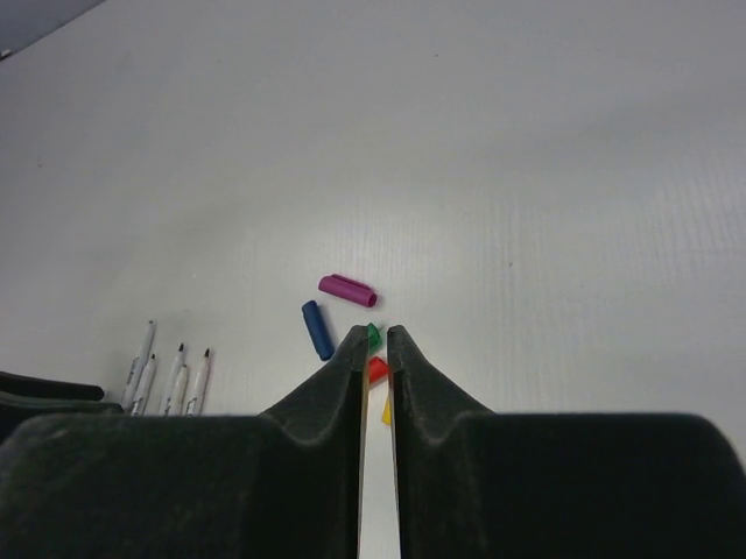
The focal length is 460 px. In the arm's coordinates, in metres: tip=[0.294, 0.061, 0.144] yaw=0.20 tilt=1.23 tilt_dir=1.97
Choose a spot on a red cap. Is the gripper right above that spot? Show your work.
Red cap: pixel (379, 369)
Spot straight below the gripper: (489, 368)
Offset right in the image ≈ -0.067 m
Offset up in the image ≈ 0.003 m
Image right, in the arm's axes = (cos(yaw), sin(yaw)) = (cos(0.20), sin(0.20)) = (0.980, 0.199)
Image up, in the arm's axes = (-sin(yaw), cos(yaw)) = (-0.199, 0.980)
Move = offset right × image right + offset up × image up = -0.067 × (0.980, 0.199) + 0.003 × (-0.199, 0.980) = (-0.066, -0.010) m
Goal = tip + move = (0.294, 0.061) + (-0.066, -0.010) = (0.228, 0.051) m
Length of the move = √((-0.066)² + (-0.010)²) = 0.067 m
Lined up (within 0.02 m)? 0.067 ≥ 0.02, so no
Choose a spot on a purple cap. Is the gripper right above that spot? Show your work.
Purple cap: pixel (335, 284)
Spot straight below the gripper: (489, 368)
Offset right in the image ≈ -0.098 m
Offset up in the image ≈ 0.061 m
Image right, in the arm's axes = (cos(yaw), sin(yaw)) = (cos(0.20), sin(0.20)) = (0.980, 0.199)
Image up, in the arm's axes = (-sin(yaw), cos(yaw)) = (-0.199, 0.980)
Move = offset right × image right + offset up × image up = -0.098 × (0.980, 0.199) + 0.061 × (-0.199, 0.980) = (-0.108, 0.040) m
Goal = tip + move = (0.294, 0.061) + (-0.108, 0.040) = (0.186, 0.101) m
Length of the move = √((-0.108)² + 0.040²) = 0.115 m
Lined up (within 0.02 m)? 0.115 ≥ 0.02, so no
